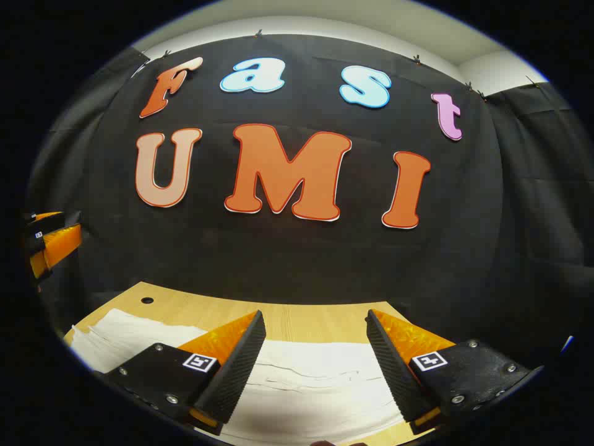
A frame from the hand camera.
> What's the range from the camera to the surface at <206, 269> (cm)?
61.2 cm
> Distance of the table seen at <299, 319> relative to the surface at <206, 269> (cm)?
36.3 cm
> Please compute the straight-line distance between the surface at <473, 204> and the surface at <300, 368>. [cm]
97.3 cm
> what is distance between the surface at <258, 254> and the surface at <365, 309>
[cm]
46.6 cm
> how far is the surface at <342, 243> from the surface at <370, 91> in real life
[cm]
64.2 cm
